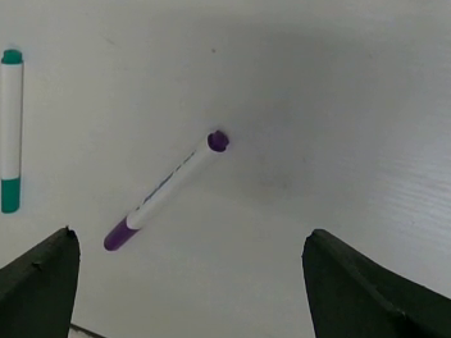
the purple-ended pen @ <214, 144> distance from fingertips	142 mm
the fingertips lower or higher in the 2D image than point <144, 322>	Higher
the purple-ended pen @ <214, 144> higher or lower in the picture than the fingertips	Higher
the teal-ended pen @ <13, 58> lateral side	Left
